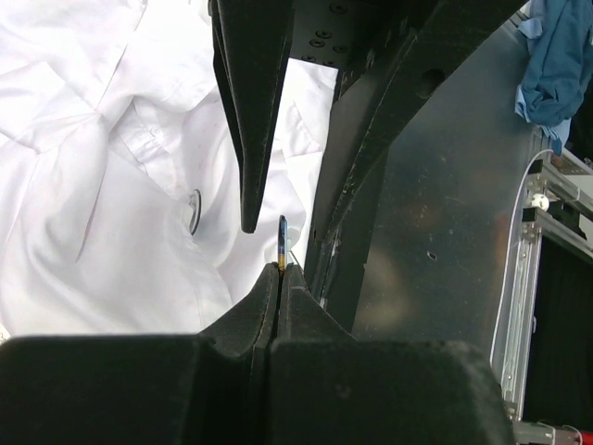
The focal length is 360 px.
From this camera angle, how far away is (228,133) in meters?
0.361

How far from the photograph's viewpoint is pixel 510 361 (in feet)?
2.277

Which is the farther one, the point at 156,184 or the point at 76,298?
the point at 156,184

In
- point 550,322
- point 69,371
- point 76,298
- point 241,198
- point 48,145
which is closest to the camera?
point 69,371

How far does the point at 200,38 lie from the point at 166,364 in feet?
1.362

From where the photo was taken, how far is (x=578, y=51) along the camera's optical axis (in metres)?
0.738

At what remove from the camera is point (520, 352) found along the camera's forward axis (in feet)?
2.324

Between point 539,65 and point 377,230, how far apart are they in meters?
0.547

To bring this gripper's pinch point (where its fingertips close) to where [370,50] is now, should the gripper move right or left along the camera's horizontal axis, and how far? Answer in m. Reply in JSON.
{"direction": "right", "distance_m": 0.031}

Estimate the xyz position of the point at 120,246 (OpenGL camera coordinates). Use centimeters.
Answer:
(-14.0, -1.5, -28.5)

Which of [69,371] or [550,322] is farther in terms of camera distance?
[550,322]

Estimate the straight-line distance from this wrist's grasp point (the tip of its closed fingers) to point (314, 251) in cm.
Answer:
33.6

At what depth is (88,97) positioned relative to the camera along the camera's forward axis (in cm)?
33.8

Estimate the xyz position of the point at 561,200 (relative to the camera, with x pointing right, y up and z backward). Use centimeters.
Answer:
(60.4, 6.0, -82.7)

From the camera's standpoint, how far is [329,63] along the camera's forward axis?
0.513ft

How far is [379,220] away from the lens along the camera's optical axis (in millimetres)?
545

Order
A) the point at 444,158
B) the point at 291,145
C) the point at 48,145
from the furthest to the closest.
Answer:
the point at 444,158 → the point at 291,145 → the point at 48,145

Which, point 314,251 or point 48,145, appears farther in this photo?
point 314,251

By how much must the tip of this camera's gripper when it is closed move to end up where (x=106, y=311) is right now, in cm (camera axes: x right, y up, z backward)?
(-12.4, -3.9, -9.5)

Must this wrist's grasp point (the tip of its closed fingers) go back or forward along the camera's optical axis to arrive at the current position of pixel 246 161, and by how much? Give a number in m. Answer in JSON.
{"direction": "back", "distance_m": 0.023}

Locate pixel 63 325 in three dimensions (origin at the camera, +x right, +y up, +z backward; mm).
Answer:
(-162, -68, -246)

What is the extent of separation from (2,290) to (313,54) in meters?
0.272

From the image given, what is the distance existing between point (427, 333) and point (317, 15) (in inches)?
21.90

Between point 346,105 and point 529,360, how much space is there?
0.805 meters

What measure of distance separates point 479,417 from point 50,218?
0.972 feet

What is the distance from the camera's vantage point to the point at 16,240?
0.845ft

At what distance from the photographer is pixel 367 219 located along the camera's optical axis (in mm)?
533
